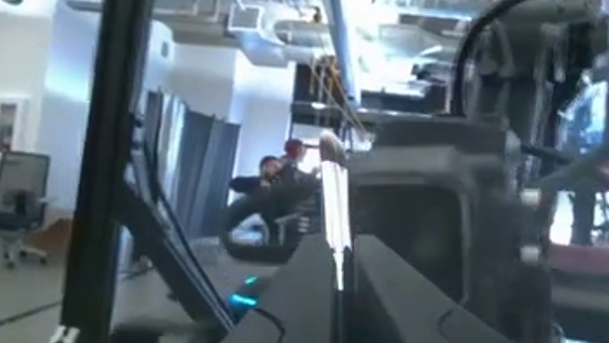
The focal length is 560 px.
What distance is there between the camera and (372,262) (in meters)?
0.093

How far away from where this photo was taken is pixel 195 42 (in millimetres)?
5014

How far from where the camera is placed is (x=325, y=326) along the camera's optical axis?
0.070 metres

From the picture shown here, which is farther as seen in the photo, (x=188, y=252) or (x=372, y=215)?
(x=188, y=252)

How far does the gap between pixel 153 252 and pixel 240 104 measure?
15.193ft

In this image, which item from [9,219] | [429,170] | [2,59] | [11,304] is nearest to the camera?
[429,170]

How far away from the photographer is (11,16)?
462.9 cm

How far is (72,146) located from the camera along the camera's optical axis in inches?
188.48

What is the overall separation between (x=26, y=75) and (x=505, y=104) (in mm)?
4998

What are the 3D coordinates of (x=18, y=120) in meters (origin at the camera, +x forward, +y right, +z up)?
(4.626, -2.413, 0.431)

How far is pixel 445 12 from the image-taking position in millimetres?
4450

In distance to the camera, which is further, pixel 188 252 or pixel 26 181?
pixel 26 181

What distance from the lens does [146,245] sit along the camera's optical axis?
0.469 m

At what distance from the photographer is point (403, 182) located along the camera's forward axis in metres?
0.179

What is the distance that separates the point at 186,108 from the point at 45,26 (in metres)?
1.361

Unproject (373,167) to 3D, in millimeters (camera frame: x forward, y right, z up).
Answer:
(186, 23, 1)

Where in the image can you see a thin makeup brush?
[335, 241]
